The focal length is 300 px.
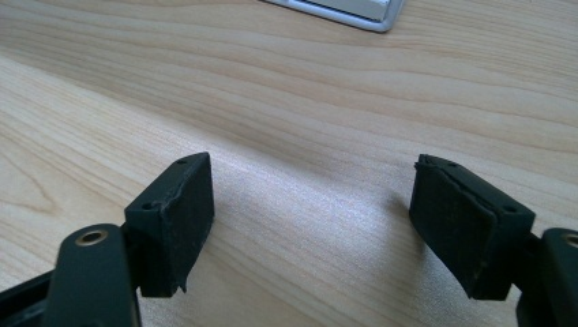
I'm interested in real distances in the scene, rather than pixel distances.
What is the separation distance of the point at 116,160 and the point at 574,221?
0.170m

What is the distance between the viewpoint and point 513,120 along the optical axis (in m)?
0.125

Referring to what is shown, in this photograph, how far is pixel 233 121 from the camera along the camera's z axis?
0.124 meters

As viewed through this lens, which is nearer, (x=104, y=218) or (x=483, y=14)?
(x=104, y=218)

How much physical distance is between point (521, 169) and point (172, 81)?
0.491 ft

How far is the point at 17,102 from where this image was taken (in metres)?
0.128

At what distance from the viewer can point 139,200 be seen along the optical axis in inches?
2.57

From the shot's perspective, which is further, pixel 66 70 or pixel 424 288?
pixel 66 70

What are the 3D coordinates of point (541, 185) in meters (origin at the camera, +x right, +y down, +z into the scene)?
(0.095, 0.009, 0.111)

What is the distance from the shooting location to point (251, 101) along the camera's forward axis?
129mm

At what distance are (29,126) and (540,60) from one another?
23.3 cm

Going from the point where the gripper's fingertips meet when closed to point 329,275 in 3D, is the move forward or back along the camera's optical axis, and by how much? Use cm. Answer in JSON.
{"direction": "back", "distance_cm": 1.7}

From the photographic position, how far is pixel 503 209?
62 mm

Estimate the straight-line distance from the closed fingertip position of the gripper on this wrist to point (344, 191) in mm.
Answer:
13

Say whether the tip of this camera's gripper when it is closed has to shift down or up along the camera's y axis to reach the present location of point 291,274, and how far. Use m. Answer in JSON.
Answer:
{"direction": "down", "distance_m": 0.029}

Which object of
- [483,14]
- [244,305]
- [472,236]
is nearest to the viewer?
[472,236]

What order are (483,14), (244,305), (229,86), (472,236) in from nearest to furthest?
1. (472,236)
2. (244,305)
3. (229,86)
4. (483,14)

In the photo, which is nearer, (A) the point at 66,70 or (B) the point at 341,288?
(B) the point at 341,288

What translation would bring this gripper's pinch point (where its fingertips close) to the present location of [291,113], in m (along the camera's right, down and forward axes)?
(-0.008, -0.028, 0.013)

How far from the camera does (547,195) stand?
0.109 meters

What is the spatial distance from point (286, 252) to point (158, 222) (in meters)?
0.049

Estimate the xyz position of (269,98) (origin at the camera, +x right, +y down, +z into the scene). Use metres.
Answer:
(-0.008, -0.028, 0.130)

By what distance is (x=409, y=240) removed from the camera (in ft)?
0.331

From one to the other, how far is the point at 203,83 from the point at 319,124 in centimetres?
5.6

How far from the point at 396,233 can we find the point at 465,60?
96mm

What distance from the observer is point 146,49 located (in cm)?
14.3

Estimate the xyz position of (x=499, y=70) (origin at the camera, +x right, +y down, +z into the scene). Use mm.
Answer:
(100, -44, 139)
